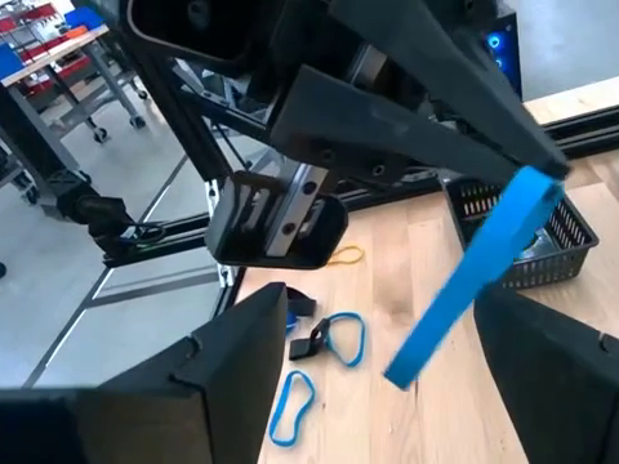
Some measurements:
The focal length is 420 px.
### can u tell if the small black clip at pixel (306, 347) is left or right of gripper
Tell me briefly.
left

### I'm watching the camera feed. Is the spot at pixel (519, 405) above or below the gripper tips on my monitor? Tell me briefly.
In the frame, the spot at pixel (519, 405) is below the gripper tips.

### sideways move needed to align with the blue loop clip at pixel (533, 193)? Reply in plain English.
For the blue loop clip at pixel (533, 193): 3.2 centimeters to the right.

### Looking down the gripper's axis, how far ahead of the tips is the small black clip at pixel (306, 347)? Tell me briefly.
Around 27.2 centimeters to go.

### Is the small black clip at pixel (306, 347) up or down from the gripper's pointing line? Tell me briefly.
It's down in the gripper's frame.

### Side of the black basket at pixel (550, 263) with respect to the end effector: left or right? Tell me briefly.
It's right for the black basket.

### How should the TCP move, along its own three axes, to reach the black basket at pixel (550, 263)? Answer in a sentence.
It's 17.5 centimeters to the right, 10.7 centimeters down and 25.1 centimeters forward.

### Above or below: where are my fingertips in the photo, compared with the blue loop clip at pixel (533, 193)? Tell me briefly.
In the photo, the fingertips are below the blue loop clip at pixel (533, 193).

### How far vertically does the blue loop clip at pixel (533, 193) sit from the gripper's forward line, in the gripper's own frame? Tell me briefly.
3.0 centimeters up relative to the gripper axis.

